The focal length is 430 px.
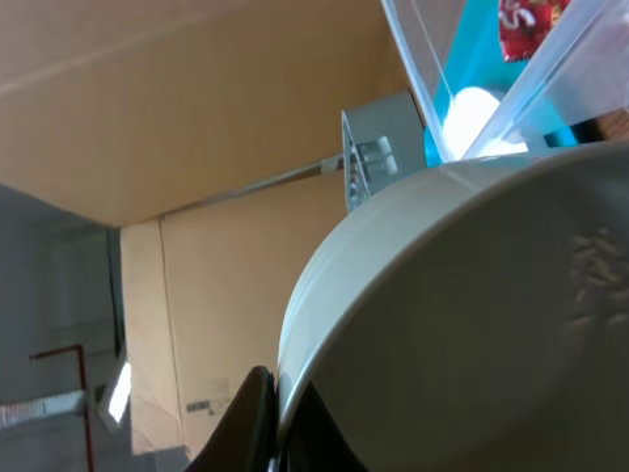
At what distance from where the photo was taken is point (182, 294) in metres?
1.115

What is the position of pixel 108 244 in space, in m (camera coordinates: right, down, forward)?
(-1.623, 0.067, 3.208)

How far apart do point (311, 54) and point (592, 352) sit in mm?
632

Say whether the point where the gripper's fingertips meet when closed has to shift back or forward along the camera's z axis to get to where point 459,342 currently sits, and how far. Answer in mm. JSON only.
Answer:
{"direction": "forward", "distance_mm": 50}

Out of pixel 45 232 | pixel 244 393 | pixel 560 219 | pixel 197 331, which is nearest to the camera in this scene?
pixel 244 393

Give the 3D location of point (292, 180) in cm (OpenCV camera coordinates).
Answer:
(-6.2, -15.5, 118.4)

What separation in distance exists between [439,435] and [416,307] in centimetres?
5.1

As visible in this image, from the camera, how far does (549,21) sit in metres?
0.221

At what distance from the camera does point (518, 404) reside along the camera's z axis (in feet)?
0.504

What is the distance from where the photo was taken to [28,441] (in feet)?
8.219

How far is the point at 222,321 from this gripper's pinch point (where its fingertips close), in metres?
1.060

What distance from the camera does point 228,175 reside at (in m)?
0.958

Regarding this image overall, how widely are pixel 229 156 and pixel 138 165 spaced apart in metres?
0.187

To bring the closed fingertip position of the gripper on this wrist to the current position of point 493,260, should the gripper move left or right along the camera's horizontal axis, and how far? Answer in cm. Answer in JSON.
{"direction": "right", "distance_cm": 6.3}

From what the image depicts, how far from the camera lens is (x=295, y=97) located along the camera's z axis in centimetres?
76.8

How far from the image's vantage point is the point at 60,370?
2.855 metres

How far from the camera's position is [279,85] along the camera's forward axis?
72.5 centimetres

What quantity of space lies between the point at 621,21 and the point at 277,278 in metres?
0.982

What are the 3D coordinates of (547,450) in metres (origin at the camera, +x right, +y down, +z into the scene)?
(0.077, 0.071, 0.148)

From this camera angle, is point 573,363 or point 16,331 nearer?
point 573,363

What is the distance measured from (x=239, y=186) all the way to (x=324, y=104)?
0.302 metres

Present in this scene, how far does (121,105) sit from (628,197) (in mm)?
691

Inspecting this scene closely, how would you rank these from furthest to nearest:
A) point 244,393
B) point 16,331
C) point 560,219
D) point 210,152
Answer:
point 16,331 → point 210,152 → point 560,219 → point 244,393

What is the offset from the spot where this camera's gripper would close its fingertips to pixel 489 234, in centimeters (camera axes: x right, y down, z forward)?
(6.0, -3.5, 3.6)

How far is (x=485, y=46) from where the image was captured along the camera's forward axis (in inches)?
14.62

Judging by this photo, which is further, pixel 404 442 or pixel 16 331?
pixel 16 331

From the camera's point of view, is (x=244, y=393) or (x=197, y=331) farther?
(x=197, y=331)
